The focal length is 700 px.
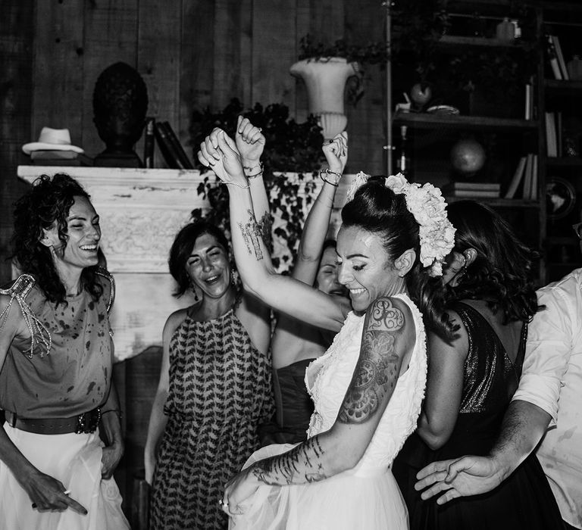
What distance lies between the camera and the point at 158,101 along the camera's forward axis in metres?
3.64

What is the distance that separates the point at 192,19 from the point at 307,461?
291cm

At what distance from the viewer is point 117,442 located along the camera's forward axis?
233 centimetres

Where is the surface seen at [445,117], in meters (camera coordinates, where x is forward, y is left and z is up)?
(3.77, -0.83, 0.79)

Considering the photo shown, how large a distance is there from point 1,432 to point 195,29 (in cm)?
245

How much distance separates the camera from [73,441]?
84.6 inches

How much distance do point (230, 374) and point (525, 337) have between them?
1052mm

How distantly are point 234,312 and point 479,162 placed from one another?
1936 millimetres

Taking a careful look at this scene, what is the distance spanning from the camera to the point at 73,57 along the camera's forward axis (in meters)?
3.58

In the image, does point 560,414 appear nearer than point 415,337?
No

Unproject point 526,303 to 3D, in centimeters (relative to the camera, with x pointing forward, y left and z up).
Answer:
(168, -56, -9)

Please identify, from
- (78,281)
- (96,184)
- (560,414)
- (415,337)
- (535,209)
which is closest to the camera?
(415,337)

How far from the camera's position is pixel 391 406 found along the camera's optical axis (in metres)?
1.45

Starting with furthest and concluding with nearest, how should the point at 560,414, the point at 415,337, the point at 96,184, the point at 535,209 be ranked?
the point at 535,209 → the point at 96,184 → the point at 560,414 → the point at 415,337

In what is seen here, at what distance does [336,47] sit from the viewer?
3.57 m

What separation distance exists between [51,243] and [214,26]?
6.37ft

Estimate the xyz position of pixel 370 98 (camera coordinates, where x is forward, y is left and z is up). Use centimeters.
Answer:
(385, -44, 91)

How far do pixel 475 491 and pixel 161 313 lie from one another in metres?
2.15

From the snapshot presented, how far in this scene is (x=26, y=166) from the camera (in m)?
3.16

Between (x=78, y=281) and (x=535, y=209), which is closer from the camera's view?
(x=78, y=281)

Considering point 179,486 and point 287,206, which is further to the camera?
point 287,206

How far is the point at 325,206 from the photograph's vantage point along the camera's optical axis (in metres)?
2.04

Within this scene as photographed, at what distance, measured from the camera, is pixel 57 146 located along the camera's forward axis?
10.5ft
